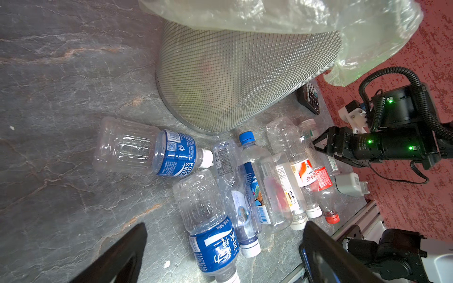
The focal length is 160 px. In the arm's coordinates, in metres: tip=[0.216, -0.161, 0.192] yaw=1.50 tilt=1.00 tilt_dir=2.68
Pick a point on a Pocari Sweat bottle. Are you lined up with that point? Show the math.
Pocari Sweat bottle: at (213, 240)
Spot straight below the gripper: (163, 222)
Offset right in the picture ≈ 0.053 m
Offset up in the picture ≈ -0.018 m
Picture right, in the arm's axes = (cos(yaw), sin(yaw)) = (cos(1.50), sin(1.50)) = (0.071, 0.997)
Picture up, in the arm's axes = (-sin(yaw), cos(yaw)) = (-0.997, 0.071)
Move = offset right · picture right + offset up · picture up = 0.053 · (0.071, 0.997) + (-0.018) · (-0.997, 0.071) = (0.022, 0.052) m
New position = tip + move = (0.216, -0.161) + (0.022, 0.052) = (0.238, -0.109) m
Distance to move = √(0.022² + 0.052²) = 0.056 m
Lined up (within 0.02 m)? 0.056 ≥ 0.02, so no
